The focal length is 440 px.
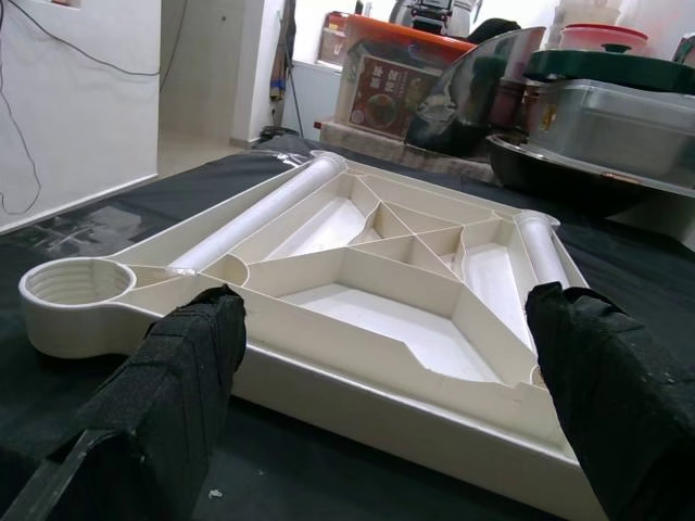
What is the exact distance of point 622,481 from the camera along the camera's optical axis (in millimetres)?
71

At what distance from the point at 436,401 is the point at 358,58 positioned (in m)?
1.09

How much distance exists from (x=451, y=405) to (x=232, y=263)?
157 mm

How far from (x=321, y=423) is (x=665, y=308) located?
1.456 ft

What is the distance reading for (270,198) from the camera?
16.08 inches

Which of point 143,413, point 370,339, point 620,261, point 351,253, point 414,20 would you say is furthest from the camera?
point 414,20

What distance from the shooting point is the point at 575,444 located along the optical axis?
0.09 m

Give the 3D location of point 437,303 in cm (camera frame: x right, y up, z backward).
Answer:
(6.4, -3.4, -32.7)

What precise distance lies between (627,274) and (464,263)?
0.27 m

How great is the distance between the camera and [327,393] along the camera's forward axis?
0.20 metres

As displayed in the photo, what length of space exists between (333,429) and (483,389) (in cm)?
7.1

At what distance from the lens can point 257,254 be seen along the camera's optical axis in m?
0.33

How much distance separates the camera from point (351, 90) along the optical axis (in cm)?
115.2

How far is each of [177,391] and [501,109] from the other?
1.21 metres

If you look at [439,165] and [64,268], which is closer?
[64,268]

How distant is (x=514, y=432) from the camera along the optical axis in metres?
0.18

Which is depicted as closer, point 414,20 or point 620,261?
point 620,261

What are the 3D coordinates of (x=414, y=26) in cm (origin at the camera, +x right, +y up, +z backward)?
(16.2, 58.3, -111.2)

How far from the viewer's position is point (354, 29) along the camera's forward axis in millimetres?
1103

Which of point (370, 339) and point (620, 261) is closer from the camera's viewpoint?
point (370, 339)

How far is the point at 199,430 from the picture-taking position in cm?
7.8

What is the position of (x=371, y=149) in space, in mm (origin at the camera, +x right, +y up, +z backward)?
(56, 278, -1139)

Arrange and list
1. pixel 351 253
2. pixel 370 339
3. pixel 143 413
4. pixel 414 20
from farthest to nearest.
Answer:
pixel 414 20, pixel 351 253, pixel 370 339, pixel 143 413
